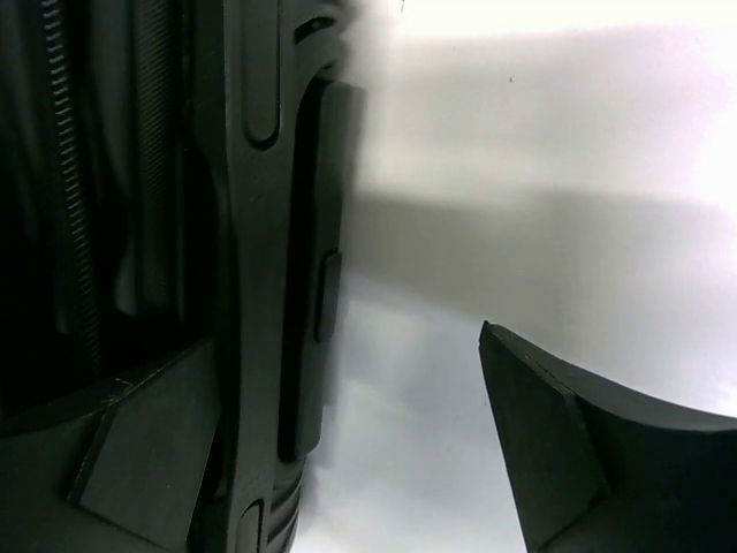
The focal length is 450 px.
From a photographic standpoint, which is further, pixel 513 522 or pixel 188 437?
pixel 513 522

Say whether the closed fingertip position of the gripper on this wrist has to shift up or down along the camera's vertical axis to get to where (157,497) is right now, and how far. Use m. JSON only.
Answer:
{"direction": "down", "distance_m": 0.030}

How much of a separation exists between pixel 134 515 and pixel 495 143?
147 mm

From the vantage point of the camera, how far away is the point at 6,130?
0.098 meters

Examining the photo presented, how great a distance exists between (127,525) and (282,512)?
137 mm

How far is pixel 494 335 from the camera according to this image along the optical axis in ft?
0.424

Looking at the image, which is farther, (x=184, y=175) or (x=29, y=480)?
(x=184, y=175)

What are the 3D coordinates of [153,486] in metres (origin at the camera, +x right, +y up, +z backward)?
(-0.048, -0.046, -0.097)

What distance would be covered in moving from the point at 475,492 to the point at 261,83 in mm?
178

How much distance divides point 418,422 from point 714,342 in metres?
0.117

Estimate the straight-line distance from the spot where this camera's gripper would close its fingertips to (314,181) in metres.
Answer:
0.054

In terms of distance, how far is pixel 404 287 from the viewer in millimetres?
193

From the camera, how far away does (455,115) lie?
163 millimetres

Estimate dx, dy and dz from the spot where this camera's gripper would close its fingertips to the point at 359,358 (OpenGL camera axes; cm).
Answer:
(0.1, -2.1, -6.7)

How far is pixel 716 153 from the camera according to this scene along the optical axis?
122 mm

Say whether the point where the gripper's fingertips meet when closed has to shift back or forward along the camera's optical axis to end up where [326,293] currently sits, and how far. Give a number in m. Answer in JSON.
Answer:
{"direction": "forward", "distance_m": 0.030}

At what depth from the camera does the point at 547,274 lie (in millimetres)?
156

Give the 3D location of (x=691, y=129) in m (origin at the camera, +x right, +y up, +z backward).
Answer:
(0.089, 0.041, -0.124)

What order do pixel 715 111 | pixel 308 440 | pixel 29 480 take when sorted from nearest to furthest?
pixel 29 480, pixel 715 111, pixel 308 440

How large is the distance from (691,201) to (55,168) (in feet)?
0.546

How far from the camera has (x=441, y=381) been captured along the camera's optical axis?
0.192 metres

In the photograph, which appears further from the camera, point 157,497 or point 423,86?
point 423,86

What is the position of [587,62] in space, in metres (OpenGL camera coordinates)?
(0.065, 0.065, -0.136)

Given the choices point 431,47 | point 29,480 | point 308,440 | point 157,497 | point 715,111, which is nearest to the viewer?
point 29,480

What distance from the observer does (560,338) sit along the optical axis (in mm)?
158

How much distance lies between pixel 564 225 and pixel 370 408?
125mm

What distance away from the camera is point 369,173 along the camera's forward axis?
7.50 inches
